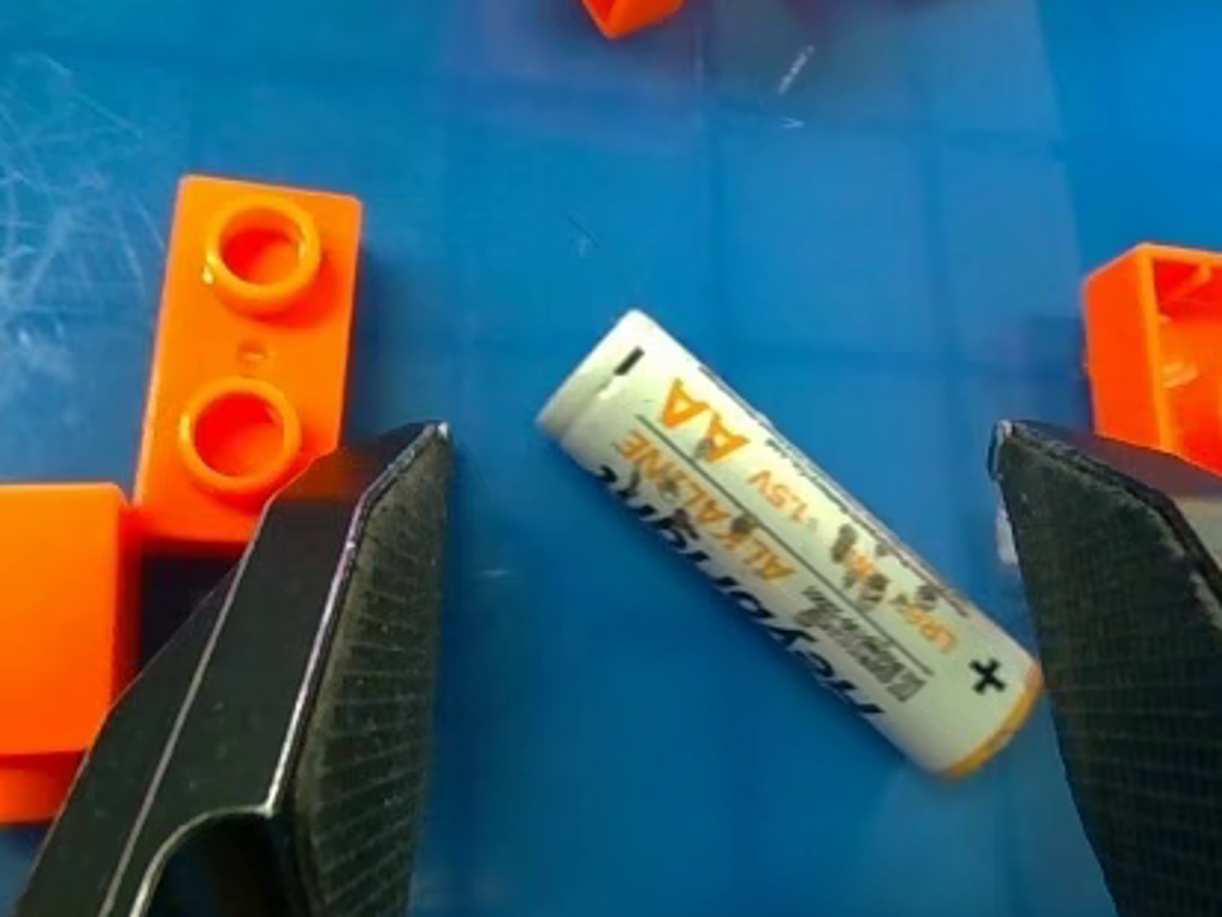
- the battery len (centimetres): 5.1
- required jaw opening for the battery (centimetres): 1.4
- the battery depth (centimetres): 10.5
